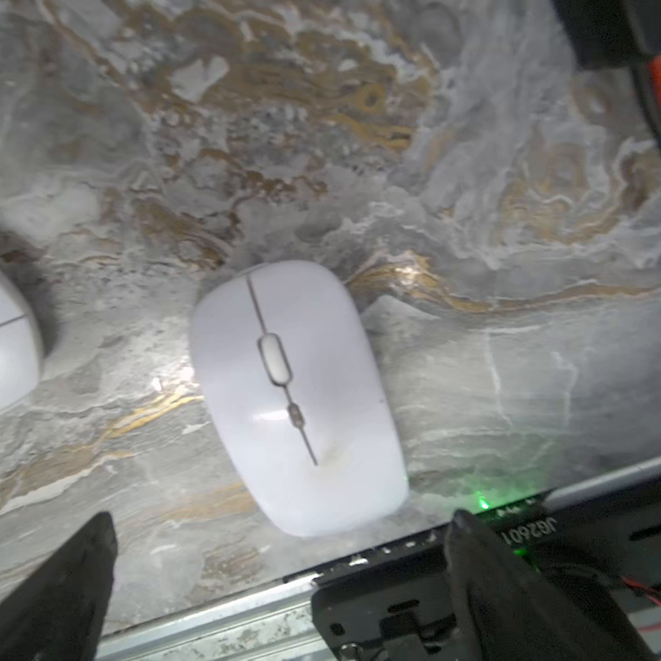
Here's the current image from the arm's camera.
**What left-right and up-down translation of the end effector aligns it with the mouse at (285, 366), leaving depth alone? Report lengths in cm. No need to be exact.**
Jog 0cm left and 3cm up.

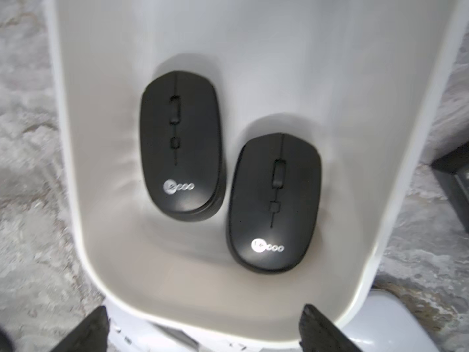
**What left-right and up-down translation of the end effector aligns it with the black mouse at (276, 185), leaving depth alone? Report lengths in cm. No need to be exact.**
Jog 4cm right and 3cm up.

